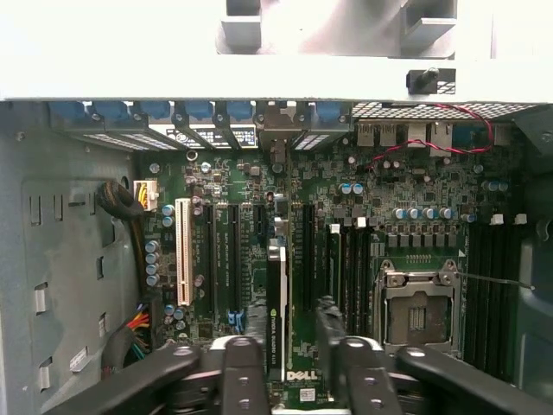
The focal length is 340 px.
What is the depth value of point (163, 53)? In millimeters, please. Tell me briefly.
That's 126 millimeters.
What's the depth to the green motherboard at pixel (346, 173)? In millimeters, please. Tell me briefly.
I'd estimate 283 millimeters.
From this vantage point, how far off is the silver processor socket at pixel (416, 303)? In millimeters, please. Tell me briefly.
It's about 290 millimeters away.
